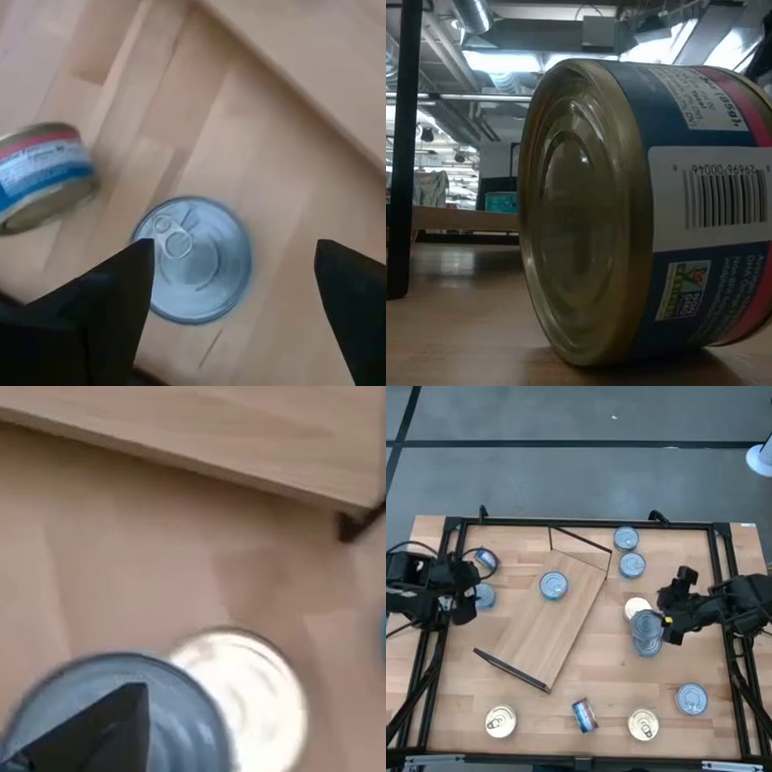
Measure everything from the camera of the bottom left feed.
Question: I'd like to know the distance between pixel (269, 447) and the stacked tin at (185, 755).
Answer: The Euclidean distance from pixel (269, 447) to the stacked tin at (185, 755) measures 19.7 cm.

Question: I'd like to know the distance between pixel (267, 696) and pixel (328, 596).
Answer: The Euclidean distance from pixel (267, 696) to pixel (328, 596) measures 10.2 cm.

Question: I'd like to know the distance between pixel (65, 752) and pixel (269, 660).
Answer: The Euclidean distance from pixel (65, 752) to pixel (269, 660) measures 22.3 cm.

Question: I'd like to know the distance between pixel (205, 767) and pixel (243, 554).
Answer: The Euclidean distance from pixel (205, 767) to pixel (243, 554) measures 17.6 cm.

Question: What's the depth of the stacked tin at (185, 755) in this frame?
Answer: Relative to the camera, the stacked tin at (185, 755) sits at a depth of 20.6 cm.

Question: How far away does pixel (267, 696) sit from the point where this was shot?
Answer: Pixel (267, 696) sits 28.2 cm from the camera.

